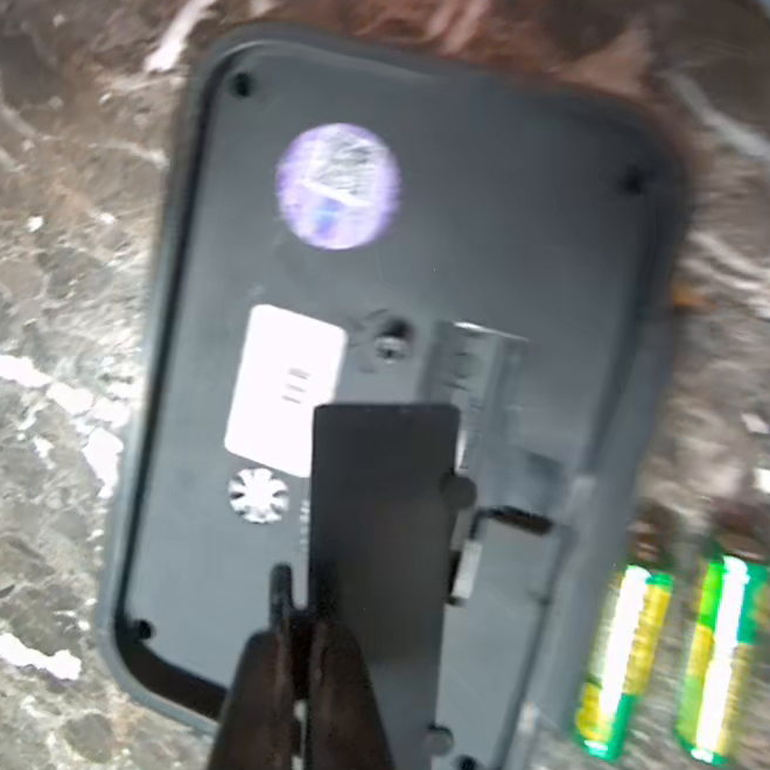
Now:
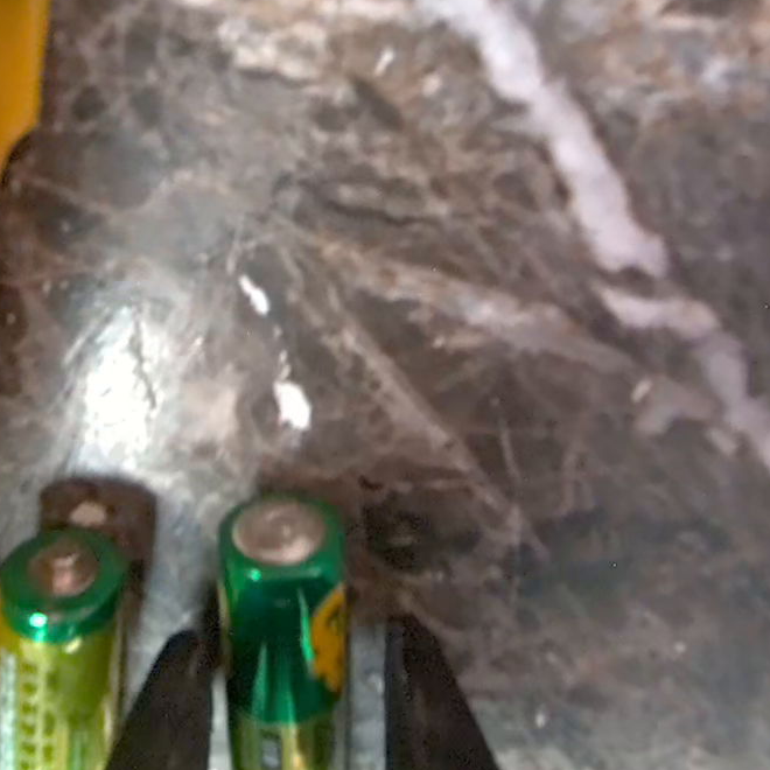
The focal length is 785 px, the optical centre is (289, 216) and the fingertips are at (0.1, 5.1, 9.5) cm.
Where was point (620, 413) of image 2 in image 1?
out of view
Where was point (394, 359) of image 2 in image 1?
out of view
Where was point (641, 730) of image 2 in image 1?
out of view
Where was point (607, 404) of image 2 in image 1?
out of view
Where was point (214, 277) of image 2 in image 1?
[732, 412]
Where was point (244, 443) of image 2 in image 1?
[737, 498]
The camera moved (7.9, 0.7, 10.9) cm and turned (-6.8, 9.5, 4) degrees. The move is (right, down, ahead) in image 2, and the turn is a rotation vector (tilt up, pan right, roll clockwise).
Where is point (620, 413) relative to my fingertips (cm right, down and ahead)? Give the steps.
Match in image 1: out of view, so can't triangulate
Estimated depth ≈ 8.5 cm
Right of the camera = (x - centre x) × depth / focal length = (620 - 289) × 8.5 / 785 = 3.6 cm
Down from the camera = (y - centre y) × depth / focal length = (413 - 216) × 8.5 / 785 = 2.1 cm
Offset = (right, down, depth) - fingertips = (3.6, 2.1, 8.5) - (0.1, 5.1, 9.5) = (3.5, -3.0, -1.0) cm
Would the fingertips close on that exact spot? no
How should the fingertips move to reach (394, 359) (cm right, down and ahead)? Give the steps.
Match in image 1: out of view, so can't triangulate
Estimated depth ≈ 8.6 cm
Right of the camera = (x - centre x) × depth / focal length = (394 - 289) × 8.6 / 785 = 1.2 cm
Down from the camera = (y - centre y) × depth / focal length = (359 - 216) × 8.6 / 785 = 1.6 cm
Offset = (right, down, depth) - fingertips = (1.2, 1.6, 8.6) - (0.1, 5.1, 9.5) = (1.1, -3.5, -0.9) cm
Would the fingertips close on that exact spot? no
